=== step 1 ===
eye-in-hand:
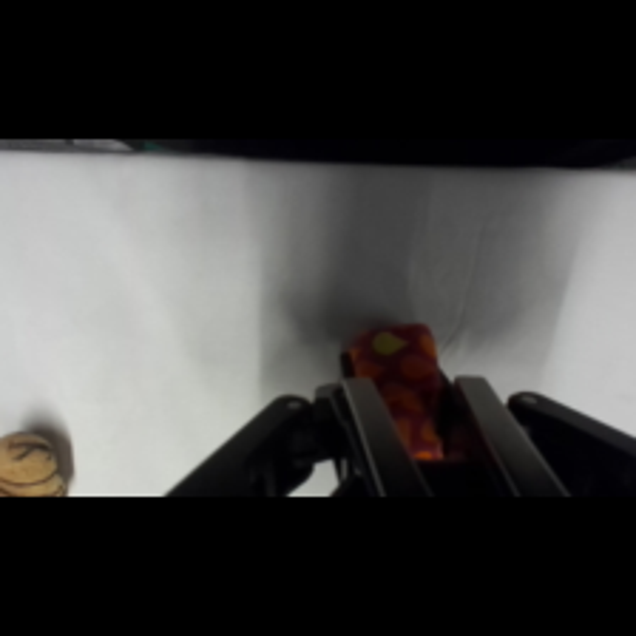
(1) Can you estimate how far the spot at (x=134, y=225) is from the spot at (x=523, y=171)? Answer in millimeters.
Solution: 172
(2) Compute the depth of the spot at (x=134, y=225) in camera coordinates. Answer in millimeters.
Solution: 157
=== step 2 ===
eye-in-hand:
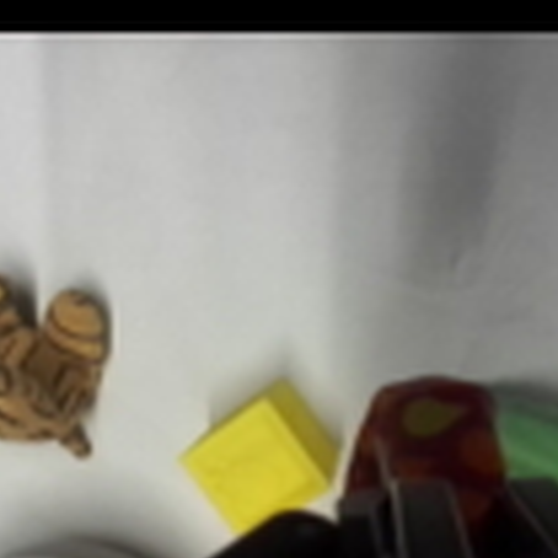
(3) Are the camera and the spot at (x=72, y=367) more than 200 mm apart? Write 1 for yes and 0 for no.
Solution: 1
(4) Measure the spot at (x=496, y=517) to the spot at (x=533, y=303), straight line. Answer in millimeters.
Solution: 234
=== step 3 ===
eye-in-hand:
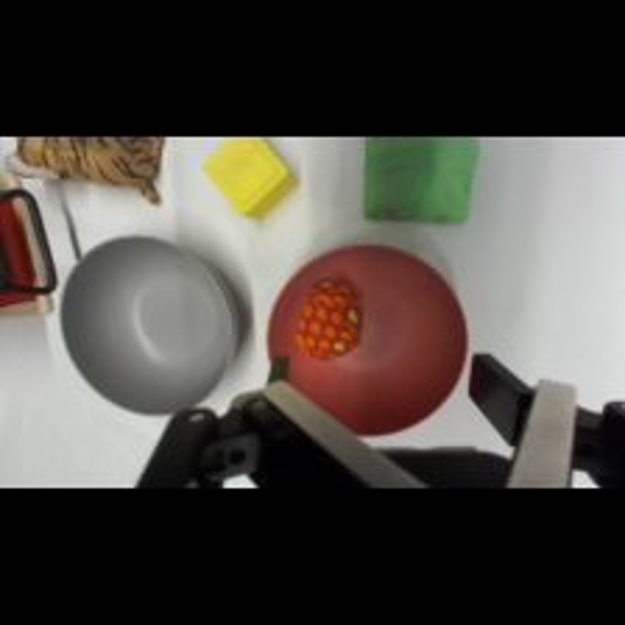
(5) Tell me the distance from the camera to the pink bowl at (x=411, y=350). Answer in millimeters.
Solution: 335
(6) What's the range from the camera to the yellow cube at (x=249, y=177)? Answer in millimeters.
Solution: 287
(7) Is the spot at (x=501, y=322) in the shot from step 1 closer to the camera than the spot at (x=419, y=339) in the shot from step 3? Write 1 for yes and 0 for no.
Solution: 1
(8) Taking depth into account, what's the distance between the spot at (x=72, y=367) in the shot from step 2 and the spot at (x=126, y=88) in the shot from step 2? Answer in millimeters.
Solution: 150
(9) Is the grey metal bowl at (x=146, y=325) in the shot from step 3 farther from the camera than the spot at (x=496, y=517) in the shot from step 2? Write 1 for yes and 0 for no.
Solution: 1
